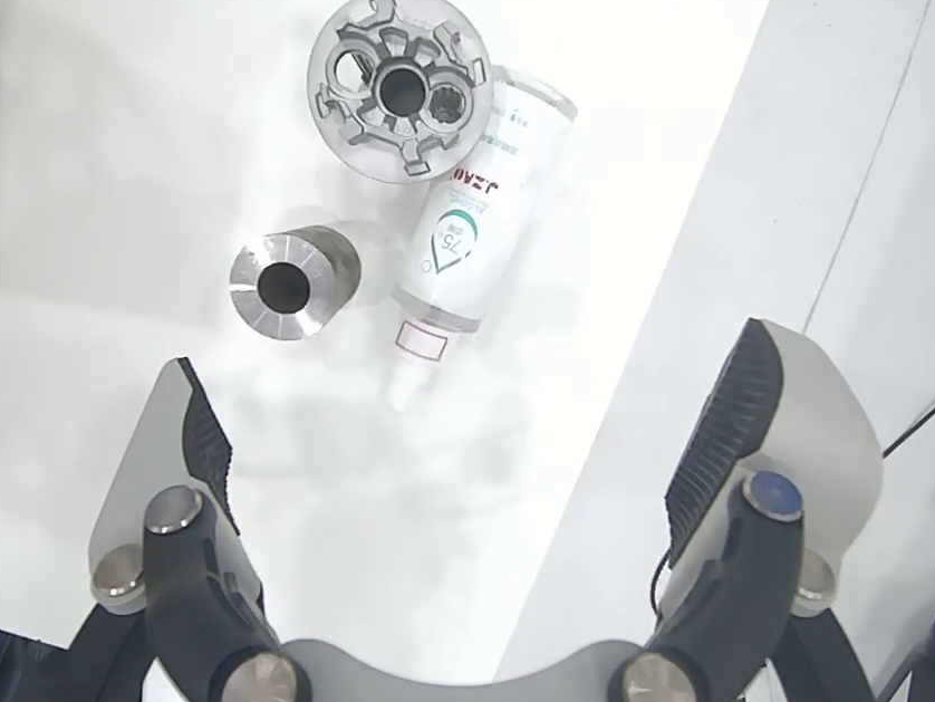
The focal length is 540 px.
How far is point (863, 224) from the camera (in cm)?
90.1
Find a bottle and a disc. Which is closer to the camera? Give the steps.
Bottle: at (481, 219), depth ≈ 20.4 cm
Disc: at (403, 90), depth ≈ 17.0 cm
Compare the depths: 17.0 < 20.4
Answer: disc
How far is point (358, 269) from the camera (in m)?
0.23
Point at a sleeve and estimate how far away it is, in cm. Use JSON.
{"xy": [295, 277], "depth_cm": 19.5}
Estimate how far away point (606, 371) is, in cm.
25.3
